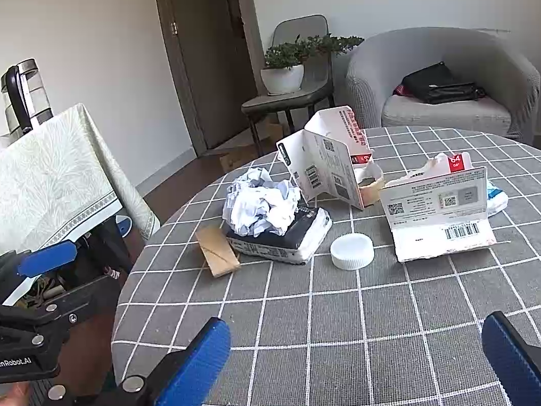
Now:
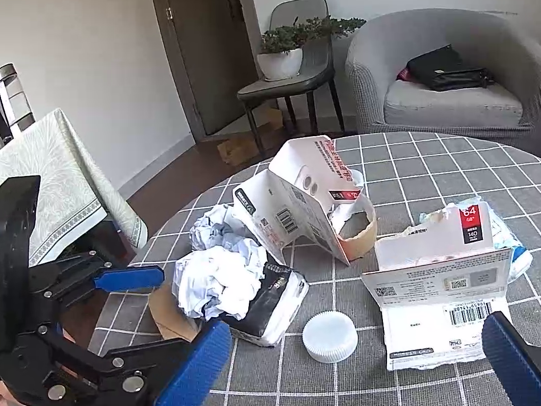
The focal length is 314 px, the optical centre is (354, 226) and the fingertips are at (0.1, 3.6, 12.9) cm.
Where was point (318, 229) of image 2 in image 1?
[341, 177]
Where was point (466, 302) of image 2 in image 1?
[457, 222]
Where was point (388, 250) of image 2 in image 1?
[395, 183]
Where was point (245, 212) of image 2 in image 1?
[282, 164]
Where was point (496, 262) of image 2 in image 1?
[475, 180]
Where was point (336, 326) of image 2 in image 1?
[357, 240]
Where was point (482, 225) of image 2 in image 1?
[465, 167]
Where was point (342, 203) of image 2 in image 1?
[356, 167]
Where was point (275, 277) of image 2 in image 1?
[306, 213]
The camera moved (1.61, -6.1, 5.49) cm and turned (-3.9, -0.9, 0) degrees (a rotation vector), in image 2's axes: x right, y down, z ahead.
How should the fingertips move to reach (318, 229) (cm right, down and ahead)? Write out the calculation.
Same point in image 1: (341, 177)
Lens distortion: small
With the camera's turn undone = (341, 177) rotated by (3.9, 0.9, 0) degrees = (346, 155)
Disparity in y = 155 - 229 = -74 px
Pixels from centre = 155 - 226 = -71 px
Depth = (focal length * move down - pixels from centre * move ahead) / disparity = (314 * (-6.1) - (-71) * 5.49) / (-74) = (-1915.4 - (-389.79)) / (-74) = -1525.61 / (-74) = 20.6 cm
Right of the camera = (x - centre x) * depth / focal length = (318 - 354) * 20.6 / 314 = -2.4 cm
Down from the camera = (y - centre y) * depth / focal length = (229 - 226) * 20.6 / 314 = 0.2 cm
Offset = (right, down, depth) - fingertips = (-2.4, 0.2, 20.6) - (0.1, 3.6, 12.9) = (-2.5, -3.4, 7.7) cm
Would the fingertips close on that exact spot? no
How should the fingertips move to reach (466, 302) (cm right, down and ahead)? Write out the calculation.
Same point in image 1: (457, 222)
Lens distortion: small
With the camera's turn undone = (457, 222) rotated by (3.9, 0.9, 0) degrees = (463, 200)
Disparity in y = 200 - 302 = -102 px
Pixels from centre = 200 - 226 = -26 px
Depth = (focal length * move down - pixels from centre * move ahead) / disparity = (314 * (-6.1) - (-26) * 5.49) / (-102) = (-1915.4 - (-142.74)) / (-102) = -1772.66 / (-102) = 17.4 cm
Right of the camera: about 6.6 cm
Down from the camera: about 4.5 cm
Offset = (right, down, depth) - fingertips = (6.6, 4.5, 17.4) - (0.1, 3.6, 12.9) = (6.5, 0.9, 4.5) cm
Would the fingertips close on that exact spot? no
